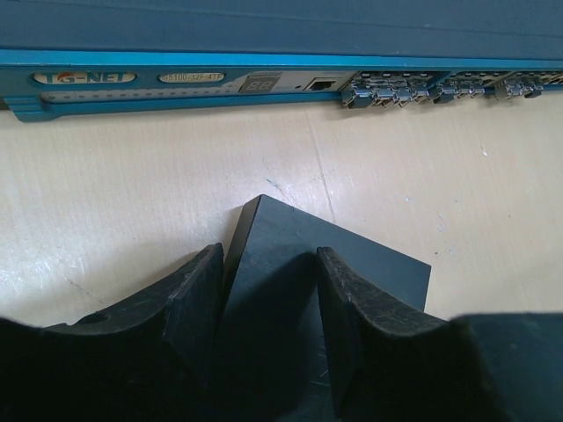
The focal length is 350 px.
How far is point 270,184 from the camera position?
17.3cm

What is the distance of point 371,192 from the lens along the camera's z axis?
7.79 inches

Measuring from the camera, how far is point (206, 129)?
16.4cm

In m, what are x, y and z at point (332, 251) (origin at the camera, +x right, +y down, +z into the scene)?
(0.019, 0.014, 0.136)

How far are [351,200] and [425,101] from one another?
94 millimetres

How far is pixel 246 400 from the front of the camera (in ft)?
0.426

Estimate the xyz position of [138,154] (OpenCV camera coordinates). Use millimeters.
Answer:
(-63, -27, 150)

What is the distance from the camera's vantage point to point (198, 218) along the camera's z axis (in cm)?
15.6

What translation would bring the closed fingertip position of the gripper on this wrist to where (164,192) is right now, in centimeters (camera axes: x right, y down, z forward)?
(-4.7, -2.7, 0.2)

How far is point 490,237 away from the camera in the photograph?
0.766 feet

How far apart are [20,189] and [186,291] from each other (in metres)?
0.087

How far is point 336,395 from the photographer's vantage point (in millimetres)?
101

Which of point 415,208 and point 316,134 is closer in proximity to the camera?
point 316,134

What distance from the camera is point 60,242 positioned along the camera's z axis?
133mm

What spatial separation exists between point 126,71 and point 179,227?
0.065m

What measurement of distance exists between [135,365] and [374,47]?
157 mm

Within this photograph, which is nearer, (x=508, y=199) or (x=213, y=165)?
(x=213, y=165)

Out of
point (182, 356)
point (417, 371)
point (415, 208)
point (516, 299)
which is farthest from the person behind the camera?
point (516, 299)

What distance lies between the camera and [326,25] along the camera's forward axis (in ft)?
0.485

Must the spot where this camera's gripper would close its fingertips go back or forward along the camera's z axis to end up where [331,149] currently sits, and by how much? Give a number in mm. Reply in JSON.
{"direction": "forward", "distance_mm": 41}

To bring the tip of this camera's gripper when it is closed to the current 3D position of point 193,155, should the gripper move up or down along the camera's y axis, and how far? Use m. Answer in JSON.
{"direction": "up", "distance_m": 0.044}

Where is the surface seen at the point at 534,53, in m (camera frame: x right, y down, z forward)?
(0.155, -0.100, 0.210)

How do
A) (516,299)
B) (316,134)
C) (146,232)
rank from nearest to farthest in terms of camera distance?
(146,232)
(316,134)
(516,299)

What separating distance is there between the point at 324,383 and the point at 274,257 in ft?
0.187

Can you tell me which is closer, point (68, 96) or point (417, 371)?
point (417, 371)

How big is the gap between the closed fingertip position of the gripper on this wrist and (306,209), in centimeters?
4.0

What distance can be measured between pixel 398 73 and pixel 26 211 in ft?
0.601
